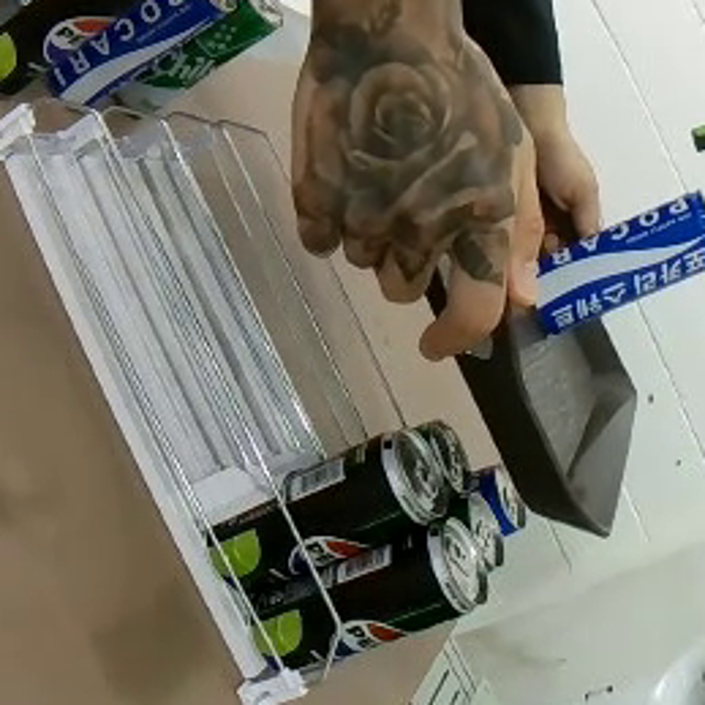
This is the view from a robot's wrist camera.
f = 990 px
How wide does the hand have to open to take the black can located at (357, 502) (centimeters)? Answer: It measures about 5 centimeters.
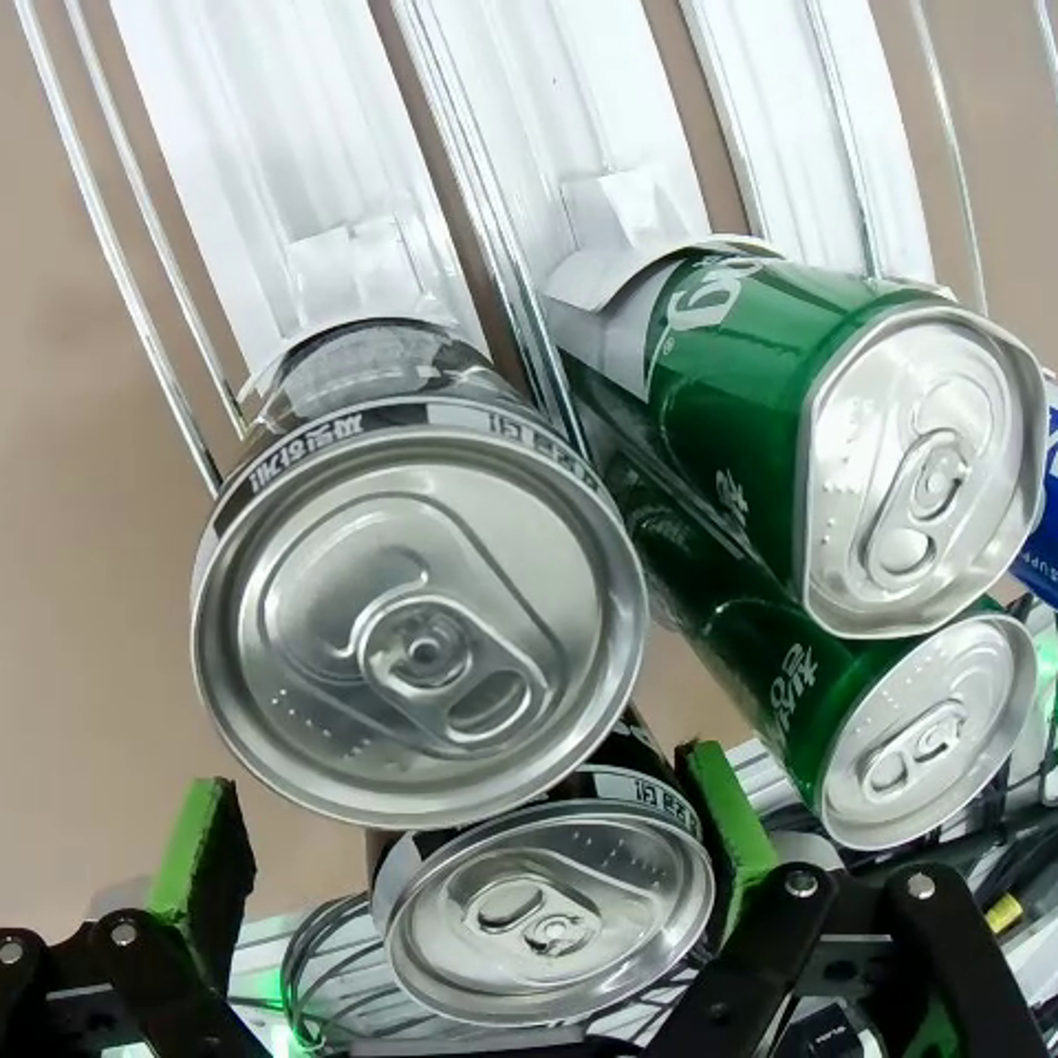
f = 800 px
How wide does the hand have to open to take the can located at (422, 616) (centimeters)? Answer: It measures about 5 centimeters.
